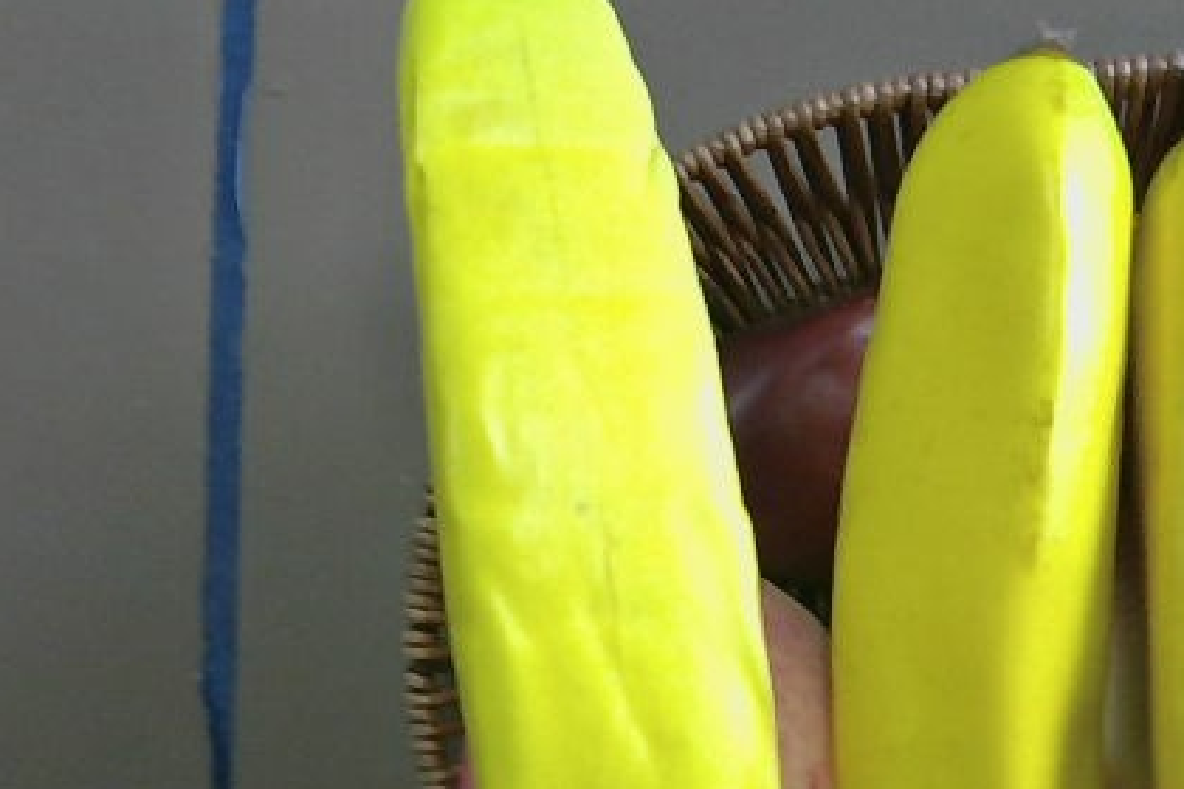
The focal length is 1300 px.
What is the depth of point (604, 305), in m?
0.130
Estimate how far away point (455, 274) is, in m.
0.133
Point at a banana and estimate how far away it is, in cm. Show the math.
Pixel: (985, 435)
Edges: (840, 537), (1110, 541)
Size in pixels = sqrt((1110 - 840)^2 + (541 - 537)^2) = 270 px
Physical size: about 4.0 cm
Distance = focal length * physical size / size in pixels = 1300 * 4.0 / 270 = 19.3 cm
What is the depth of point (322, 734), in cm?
33.0
